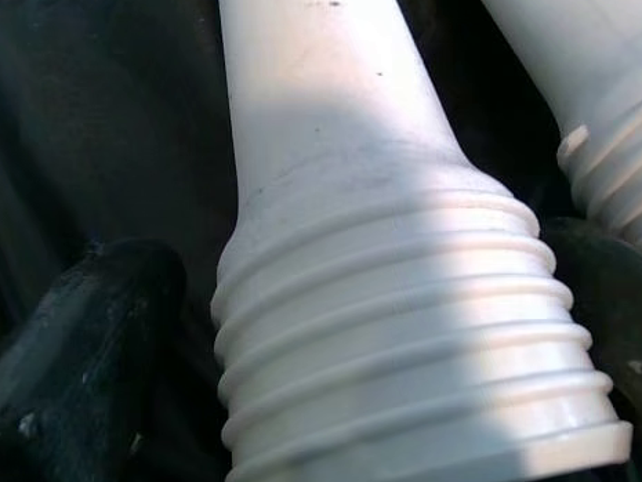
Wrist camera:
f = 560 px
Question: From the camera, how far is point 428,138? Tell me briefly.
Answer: Somewhere near 7.9 cm.

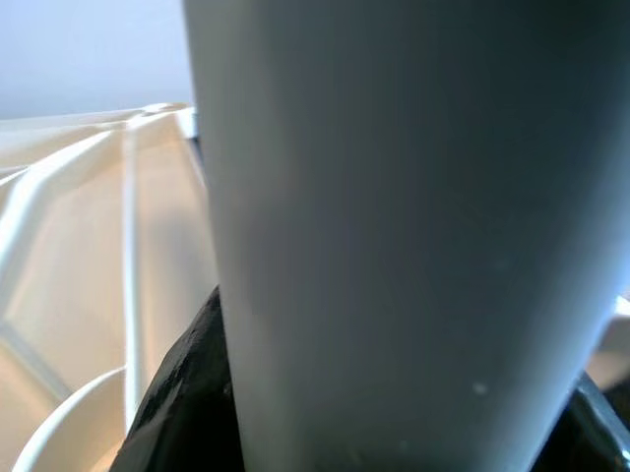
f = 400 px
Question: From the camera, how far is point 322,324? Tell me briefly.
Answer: Somewhere near 5.1 cm.

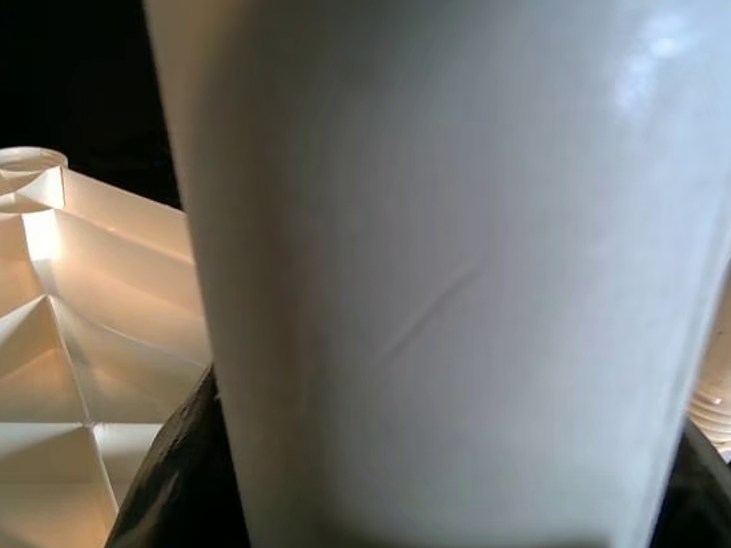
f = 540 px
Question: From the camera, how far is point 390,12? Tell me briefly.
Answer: Somewhere near 4.2 cm.

